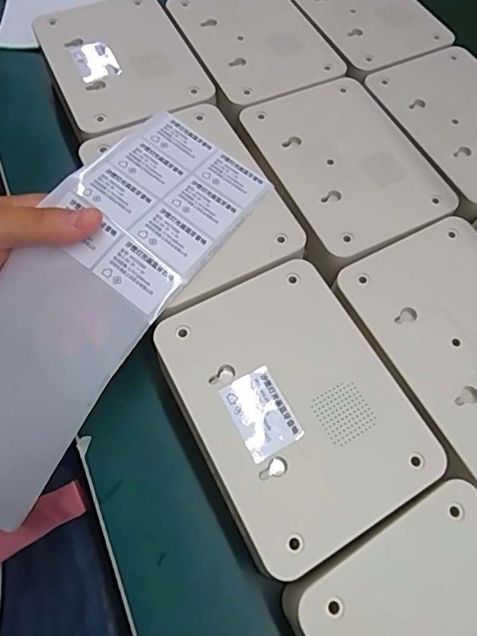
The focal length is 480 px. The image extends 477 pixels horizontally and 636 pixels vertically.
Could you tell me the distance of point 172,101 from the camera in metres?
0.335

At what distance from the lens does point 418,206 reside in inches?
11.90

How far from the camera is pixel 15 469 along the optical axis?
0.990 ft

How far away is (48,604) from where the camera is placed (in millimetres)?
428

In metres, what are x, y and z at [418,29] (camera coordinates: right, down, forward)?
(0.151, -0.243, 0.375)

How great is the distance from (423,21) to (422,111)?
11.0 cm

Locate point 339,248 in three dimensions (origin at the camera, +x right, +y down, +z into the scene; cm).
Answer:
(6.2, -4.3, 29.0)

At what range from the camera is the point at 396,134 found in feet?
1.074

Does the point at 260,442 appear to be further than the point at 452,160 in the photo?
No

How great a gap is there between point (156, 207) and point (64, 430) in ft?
0.454

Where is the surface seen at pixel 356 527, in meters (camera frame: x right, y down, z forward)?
(0.055, 0.096, 0.231)

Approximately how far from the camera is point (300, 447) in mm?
244

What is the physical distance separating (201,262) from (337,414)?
11.3 centimetres

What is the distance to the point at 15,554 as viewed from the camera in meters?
0.409

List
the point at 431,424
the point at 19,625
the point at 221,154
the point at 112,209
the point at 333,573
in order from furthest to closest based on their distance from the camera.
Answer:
the point at 19,625
the point at 221,154
the point at 112,209
the point at 431,424
the point at 333,573

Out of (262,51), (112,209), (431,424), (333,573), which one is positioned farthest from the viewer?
(262,51)

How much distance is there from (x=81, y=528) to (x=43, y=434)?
23.9cm

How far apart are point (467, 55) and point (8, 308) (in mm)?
383

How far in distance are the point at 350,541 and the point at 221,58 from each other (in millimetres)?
331

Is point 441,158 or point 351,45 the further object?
point 351,45

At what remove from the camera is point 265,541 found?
22.7 centimetres

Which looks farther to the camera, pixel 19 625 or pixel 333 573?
pixel 19 625

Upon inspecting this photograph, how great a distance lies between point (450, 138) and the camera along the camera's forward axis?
32.3cm
